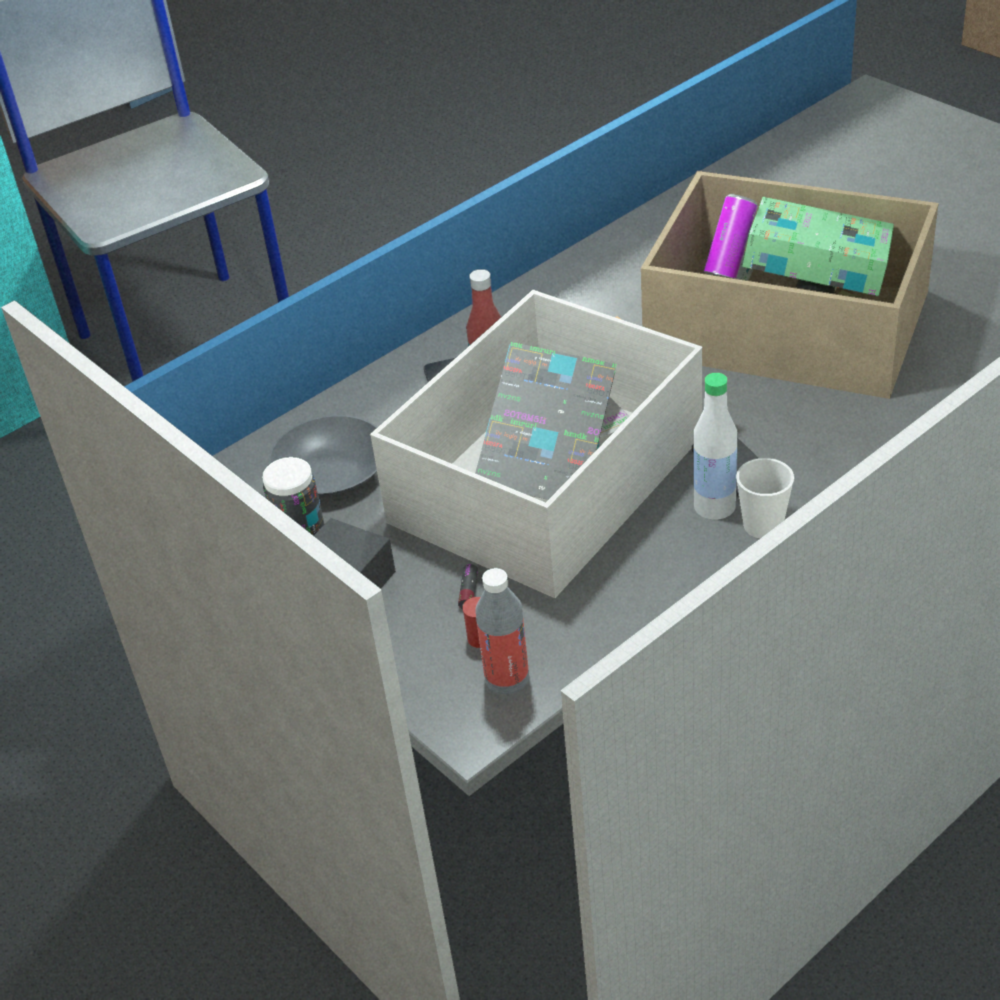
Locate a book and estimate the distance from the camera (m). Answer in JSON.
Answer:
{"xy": [544, 419], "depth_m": 2.274}

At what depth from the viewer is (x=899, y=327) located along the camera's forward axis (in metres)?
2.36

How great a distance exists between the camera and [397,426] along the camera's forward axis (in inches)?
88.07

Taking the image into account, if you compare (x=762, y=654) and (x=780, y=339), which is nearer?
(x=762, y=654)

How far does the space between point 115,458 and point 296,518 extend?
276mm

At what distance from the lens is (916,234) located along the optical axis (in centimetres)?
255.4

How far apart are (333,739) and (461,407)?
617mm

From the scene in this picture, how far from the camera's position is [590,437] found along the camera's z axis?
7.424ft

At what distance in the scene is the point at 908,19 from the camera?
4.72 meters

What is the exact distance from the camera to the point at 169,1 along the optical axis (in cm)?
526.0

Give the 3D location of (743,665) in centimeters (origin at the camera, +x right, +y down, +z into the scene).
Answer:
(27.8, 18.9, 179.7)

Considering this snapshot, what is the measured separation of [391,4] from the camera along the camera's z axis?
5.10m

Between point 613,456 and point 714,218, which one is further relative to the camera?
point 714,218

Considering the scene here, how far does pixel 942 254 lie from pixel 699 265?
16.34 inches

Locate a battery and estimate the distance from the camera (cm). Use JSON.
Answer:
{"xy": [467, 584], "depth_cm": 217.5}

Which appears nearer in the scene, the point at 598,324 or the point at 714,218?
the point at 598,324

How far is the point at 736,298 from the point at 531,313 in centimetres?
31.6

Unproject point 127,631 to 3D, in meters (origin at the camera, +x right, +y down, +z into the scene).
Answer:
(-0.585, 0.207, 2.470)

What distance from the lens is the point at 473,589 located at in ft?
7.13
